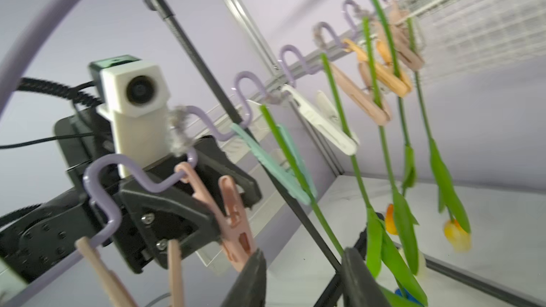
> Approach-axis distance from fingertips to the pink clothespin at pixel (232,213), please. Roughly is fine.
I'd say 6 cm.
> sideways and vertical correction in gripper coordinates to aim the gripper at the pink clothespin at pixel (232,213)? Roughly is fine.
Move 5 cm left and 4 cm down.
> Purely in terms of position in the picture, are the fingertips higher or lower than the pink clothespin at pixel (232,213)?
In the picture, the fingertips appear lower than the pink clothespin at pixel (232,213).
